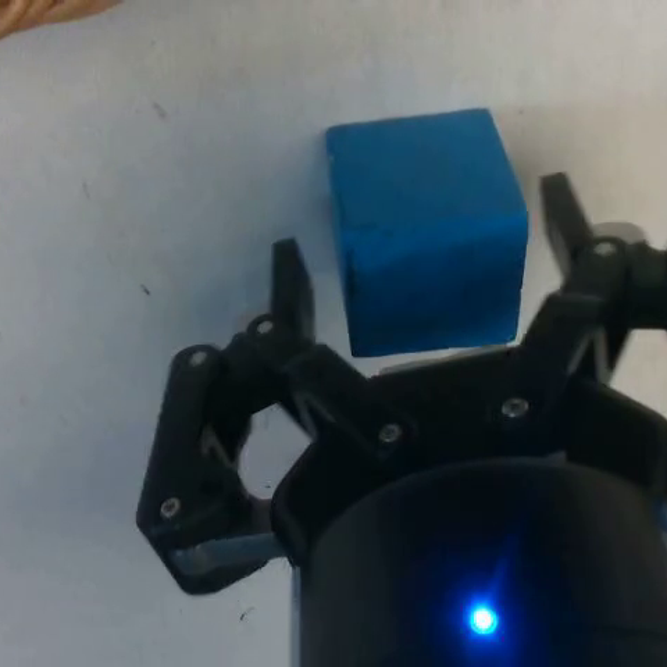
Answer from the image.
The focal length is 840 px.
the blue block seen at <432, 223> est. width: 48 mm.
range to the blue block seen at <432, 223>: 214 mm.
